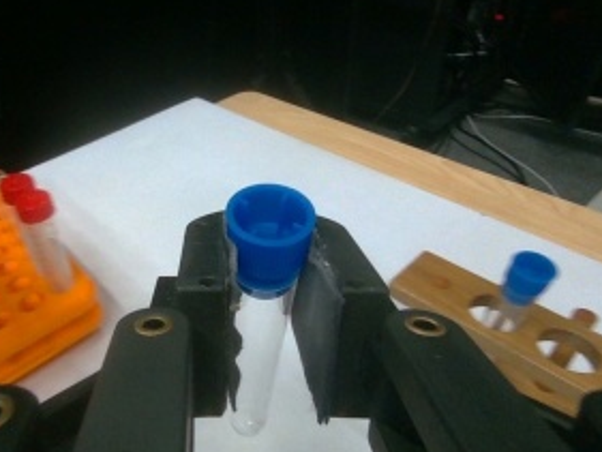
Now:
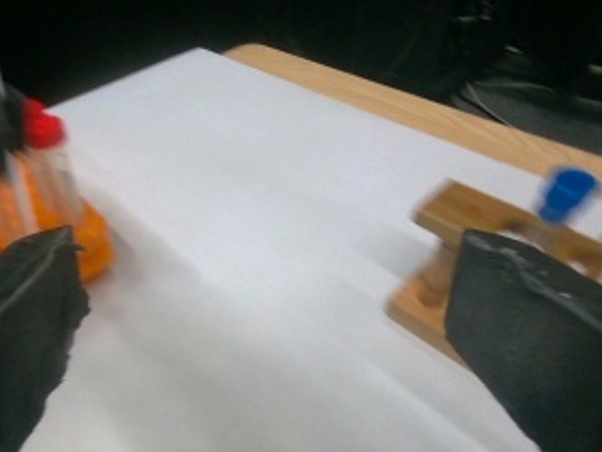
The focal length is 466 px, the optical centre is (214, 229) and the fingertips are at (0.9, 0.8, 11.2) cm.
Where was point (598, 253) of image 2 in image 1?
[567, 332]
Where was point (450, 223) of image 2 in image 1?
[422, 298]
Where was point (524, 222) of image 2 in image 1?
[497, 298]
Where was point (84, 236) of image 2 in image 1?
[73, 301]
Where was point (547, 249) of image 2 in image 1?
[516, 328]
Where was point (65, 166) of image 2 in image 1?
[54, 234]
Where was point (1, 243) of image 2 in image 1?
out of view
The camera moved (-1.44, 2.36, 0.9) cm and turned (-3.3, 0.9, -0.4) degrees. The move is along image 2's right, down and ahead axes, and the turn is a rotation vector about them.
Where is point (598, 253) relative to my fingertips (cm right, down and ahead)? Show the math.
Match in image 1: (567, 332)
Lens distortion: small
Corrected for the turn = (567, 332) rotated by (3.3, -0.9, 0.4) degrees = (551, 306)
Parallax in y = 306 - 253 = 53 px
Pixels from centre = 306 - 229 = 77 px
Depth = (focal length × move down - pixels from centre × move ahead) / parallax = (466 × 2.36 - 77 × 0.9) / 53 = (1099.76 - 69.3) / 53 = 1030.46 / 53 = 19.4 cm
Right of the camera ≈ 16.2 cm
Down from the camera ≈ 1.0 cm
Offset = (right, down, depth) - fingertips = (16.2, 1.0, 19.4) - (0.9, 0.8, 11.2) = (15.3, 0.2, 8.2) cm
Between the fingers? no
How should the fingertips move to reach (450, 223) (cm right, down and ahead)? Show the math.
Match in image 1: (422, 298)
Lens distortion: small
Corrected for the turn = (422, 298) rotated by (3.3, -0.9, 0.4) degrees = (412, 272)
Parallax in y = 272 - 223 = 49 px
Pixels from centre = 272 - 229 = 43 px
Depth = (focal length × move down - pixels from centre × move ahead) / parallax = (466 × 2.36 - 43 × 0.9) / 49 = (1099.76 - 38.7) / 49 = 1061.06 / 49 = 21.7 cm
Right of the camera = (x - centre x) × depth / focal length = (450 - 214) × 21.7 / 466 = 11.0 cm
Down from the camera = (y - centre y) × depth / focal length = (223 - 229) × 21.7 / 466 = -0.3 cm
Offset = (right, down, depth) - fingertips = (11.0, -0.3, 21.7) - (0.9, 0.8, 11.2) = (10.1, -1.1, 10.5) cm
Between the fingers? no
